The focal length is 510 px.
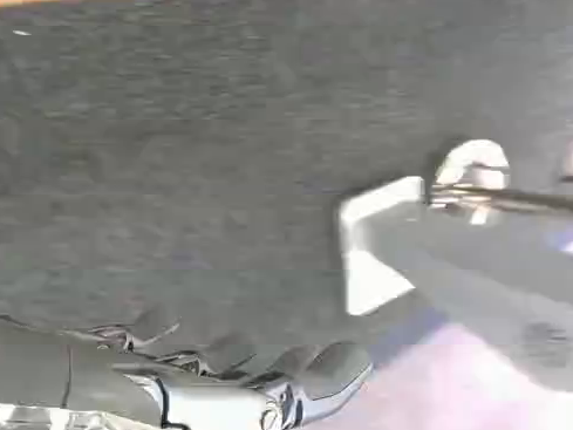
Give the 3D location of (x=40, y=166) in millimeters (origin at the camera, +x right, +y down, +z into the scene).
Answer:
(-417, -82, 815)

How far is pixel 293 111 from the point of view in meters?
1.109

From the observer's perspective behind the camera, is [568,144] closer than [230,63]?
No

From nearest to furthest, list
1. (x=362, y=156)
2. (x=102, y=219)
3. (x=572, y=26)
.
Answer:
1. (x=102, y=219)
2. (x=362, y=156)
3. (x=572, y=26)

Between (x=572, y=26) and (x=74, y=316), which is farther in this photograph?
(x=572, y=26)

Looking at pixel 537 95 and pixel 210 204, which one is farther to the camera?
pixel 537 95

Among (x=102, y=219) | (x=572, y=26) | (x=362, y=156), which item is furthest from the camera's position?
(x=572, y=26)

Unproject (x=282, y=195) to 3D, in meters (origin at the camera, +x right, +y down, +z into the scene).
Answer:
(-0.012, -0.043, 1.135)

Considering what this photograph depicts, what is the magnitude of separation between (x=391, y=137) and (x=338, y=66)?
24.7 centimetres

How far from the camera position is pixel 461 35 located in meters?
1.381

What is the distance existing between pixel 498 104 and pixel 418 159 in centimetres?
34.2

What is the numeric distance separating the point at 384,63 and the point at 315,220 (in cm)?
40.3

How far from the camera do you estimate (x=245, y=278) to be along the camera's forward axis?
111.5cm

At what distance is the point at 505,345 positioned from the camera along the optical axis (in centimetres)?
99.4

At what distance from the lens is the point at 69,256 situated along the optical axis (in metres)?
0.875

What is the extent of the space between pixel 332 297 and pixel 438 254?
1.026ft

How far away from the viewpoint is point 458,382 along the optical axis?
1.709 metres

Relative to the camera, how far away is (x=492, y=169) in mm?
1542

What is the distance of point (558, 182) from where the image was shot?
5.956ft

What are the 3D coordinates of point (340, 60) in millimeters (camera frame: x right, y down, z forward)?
(114, -341, 1159)

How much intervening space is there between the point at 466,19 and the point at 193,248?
0.934 metres

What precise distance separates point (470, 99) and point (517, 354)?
0.743 meters

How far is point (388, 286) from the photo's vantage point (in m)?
1.356
